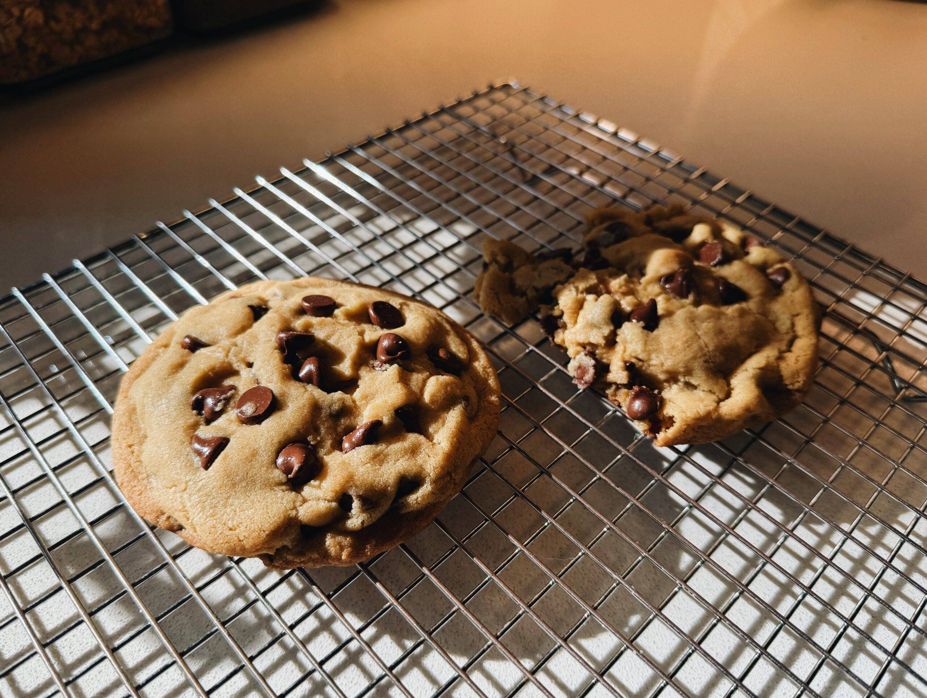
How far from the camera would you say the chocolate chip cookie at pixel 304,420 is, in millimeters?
227 mm
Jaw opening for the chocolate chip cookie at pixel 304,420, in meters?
0.096 m
